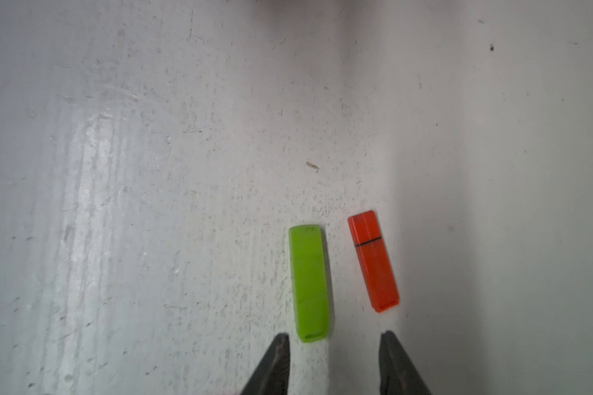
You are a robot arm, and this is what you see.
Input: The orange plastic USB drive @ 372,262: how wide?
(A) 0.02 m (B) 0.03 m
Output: A
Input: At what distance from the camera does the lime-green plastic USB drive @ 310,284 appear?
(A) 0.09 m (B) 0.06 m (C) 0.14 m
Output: C
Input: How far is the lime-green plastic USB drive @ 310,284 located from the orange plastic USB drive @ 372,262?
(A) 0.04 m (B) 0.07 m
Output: A
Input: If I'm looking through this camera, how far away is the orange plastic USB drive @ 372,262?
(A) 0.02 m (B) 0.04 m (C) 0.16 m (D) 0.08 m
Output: C
